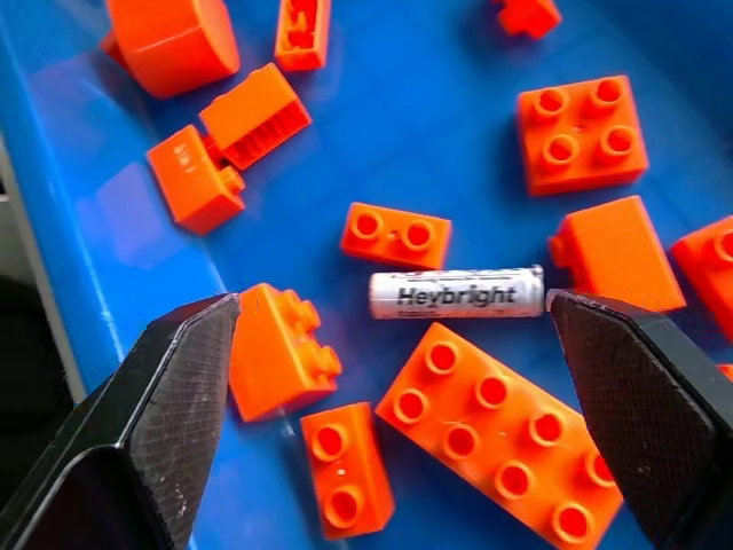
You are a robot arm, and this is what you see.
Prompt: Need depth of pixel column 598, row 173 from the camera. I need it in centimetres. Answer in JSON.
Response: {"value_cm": 12.5}

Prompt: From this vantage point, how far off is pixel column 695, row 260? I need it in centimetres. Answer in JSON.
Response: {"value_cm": 11.4}

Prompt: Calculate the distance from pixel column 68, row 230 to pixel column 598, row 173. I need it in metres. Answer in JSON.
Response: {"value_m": 0.138}

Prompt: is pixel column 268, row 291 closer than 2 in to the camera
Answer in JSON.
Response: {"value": false}

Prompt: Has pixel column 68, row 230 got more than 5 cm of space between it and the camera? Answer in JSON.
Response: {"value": true}

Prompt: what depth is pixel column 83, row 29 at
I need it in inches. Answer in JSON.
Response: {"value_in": 6.6}

